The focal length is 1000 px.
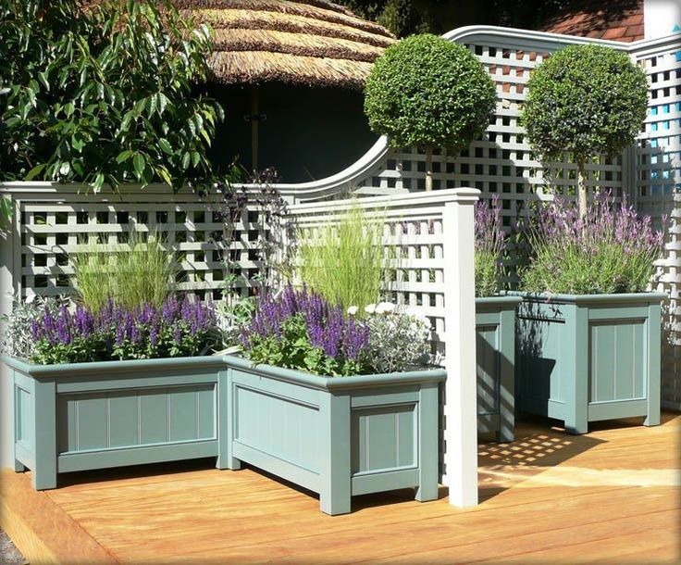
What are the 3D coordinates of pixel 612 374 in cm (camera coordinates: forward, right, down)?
(568, 154, 52)

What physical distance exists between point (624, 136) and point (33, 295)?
3514 mm

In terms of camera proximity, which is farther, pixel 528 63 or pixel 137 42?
pixel 528 63

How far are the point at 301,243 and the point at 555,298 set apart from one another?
61.2 inches

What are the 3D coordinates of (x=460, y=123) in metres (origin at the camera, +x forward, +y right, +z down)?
(5.66, 0.68, -0.89)

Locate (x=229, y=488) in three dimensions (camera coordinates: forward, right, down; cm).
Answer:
(444, -49, 91)

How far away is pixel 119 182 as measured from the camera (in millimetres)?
5098

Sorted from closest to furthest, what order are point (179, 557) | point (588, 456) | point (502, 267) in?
point (179, 557), point (588, 456), point (502, 267)

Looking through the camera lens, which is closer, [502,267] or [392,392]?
[392,392]

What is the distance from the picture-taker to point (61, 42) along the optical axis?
17.3 feet

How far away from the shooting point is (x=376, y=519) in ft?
12.7

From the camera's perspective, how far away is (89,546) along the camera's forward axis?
354 cm

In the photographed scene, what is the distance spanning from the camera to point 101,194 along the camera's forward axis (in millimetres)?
5102

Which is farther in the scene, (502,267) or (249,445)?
(502,267)

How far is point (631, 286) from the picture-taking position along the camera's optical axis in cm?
581

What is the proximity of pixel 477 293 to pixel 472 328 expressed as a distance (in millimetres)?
1495

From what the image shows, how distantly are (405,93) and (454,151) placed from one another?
0.46 metres

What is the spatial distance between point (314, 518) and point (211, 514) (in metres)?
0.42

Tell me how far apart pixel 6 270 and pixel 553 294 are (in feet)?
9.63

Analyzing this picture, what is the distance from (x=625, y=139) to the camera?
6.05m

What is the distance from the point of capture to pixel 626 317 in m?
5.69

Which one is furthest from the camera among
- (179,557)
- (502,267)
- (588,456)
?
(502,267)

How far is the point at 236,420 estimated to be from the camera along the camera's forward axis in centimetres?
475
